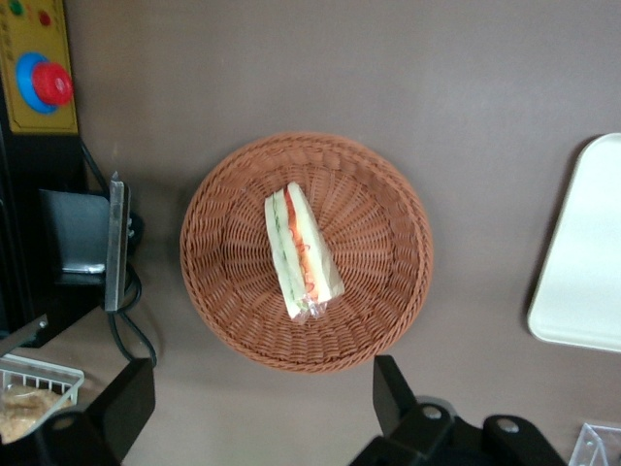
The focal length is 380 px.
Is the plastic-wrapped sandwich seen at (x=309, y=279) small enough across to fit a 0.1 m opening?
Yes.
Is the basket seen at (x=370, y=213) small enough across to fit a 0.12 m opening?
No.
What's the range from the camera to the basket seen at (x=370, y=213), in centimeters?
Roughly 45.5 cm.
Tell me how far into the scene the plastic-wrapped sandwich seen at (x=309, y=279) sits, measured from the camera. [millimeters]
Roughly 375 mm.
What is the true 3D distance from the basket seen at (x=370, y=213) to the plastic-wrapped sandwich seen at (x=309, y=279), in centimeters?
Roughly 12.9 cm.
